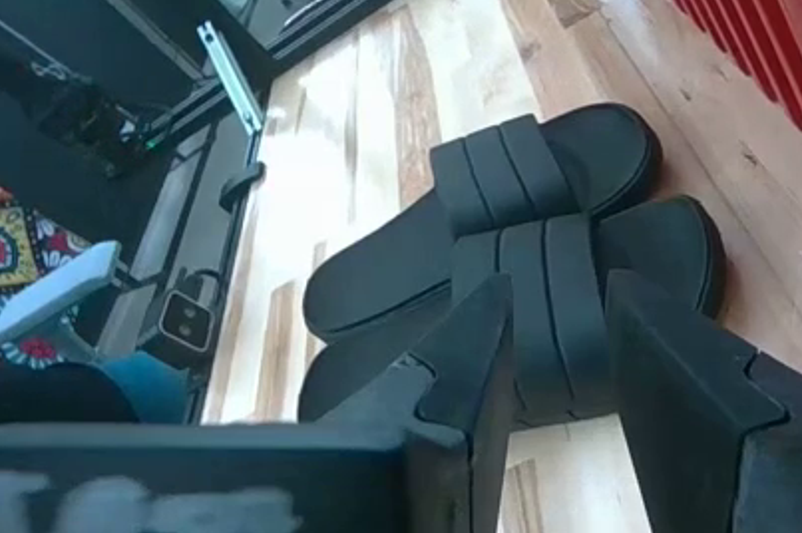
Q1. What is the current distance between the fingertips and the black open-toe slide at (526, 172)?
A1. 10.8 in

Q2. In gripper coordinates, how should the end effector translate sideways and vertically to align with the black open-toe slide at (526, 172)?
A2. right: 0.2 in / down: 2.9 in

